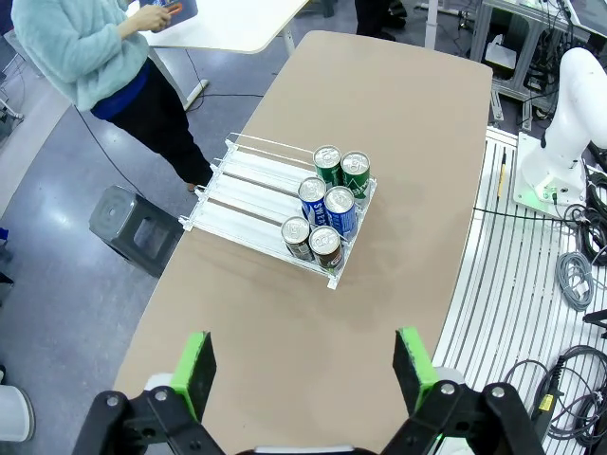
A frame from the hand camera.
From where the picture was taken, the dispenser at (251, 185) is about 77.7 centimetres away.
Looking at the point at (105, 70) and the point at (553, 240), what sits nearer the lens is the point at (553, 240).
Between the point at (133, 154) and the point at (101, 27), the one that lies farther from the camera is the point at (133, 154).
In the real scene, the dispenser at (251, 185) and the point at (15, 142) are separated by 354.2 centimetres, point to point.
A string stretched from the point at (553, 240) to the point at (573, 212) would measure 11.1 centimetres.
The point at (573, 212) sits 73.7 centimetres from the camera.
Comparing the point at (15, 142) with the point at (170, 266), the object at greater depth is the point at (15, 142).
